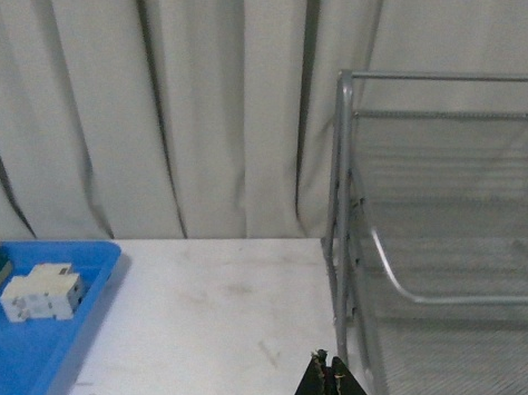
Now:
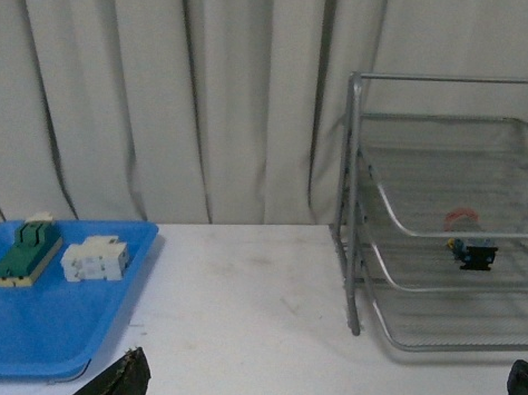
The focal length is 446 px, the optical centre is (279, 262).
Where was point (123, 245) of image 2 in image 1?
[75, 276]
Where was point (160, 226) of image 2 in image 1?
[126, 244]
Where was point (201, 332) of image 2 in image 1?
[160, 392]
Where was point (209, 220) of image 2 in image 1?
[184, 235]
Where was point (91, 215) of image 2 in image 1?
[49, 230]
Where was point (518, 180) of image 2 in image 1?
out of view
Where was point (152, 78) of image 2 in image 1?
[101, 75]
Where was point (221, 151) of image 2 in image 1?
[190, 160]
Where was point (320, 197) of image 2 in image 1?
[309, 209]
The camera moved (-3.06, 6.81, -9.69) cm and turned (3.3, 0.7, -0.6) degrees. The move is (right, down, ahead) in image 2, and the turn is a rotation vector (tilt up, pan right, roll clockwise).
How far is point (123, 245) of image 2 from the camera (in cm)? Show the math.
Match in image 1: (75, 276)
Lens distortion: small
Corrected for the turn = (75, 276) rotated by (-3.3, -0.7, 0.6) degrees = (67, 300)
Parallax in x = 67 − 123 = -56 px
Pixels from centre = 67 − 279 = -212 px
Depth = (focal length × move right − pixels from centre × move ahead) / parallax = (446 × (-3.06) − (-212) × (-9.69)) / (-56) = (-1364.76 − 2054.28) / (-56) = -3419.04 / (-56) = 61.1 cm
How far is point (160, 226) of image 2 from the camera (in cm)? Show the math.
Match in image 1: (126, 244)
Lens distortion: small
Corrected for the turn = (126, 244) rotated by (-3.3, -0.7, 0.6) degrees = (120, 268)
Parallax in y = 268 − 226 = 42 px
Pixels from centre = 268 − 262 = 6 px
Depth = (focal length × move down − pixels from centre × move ahead) / parallax = (446 × 6.81 − 6 × (-9.69)) / 42 = (3037.26 − (-58.14)) / 42 = 3095.4 / 42 = 73.7 cm
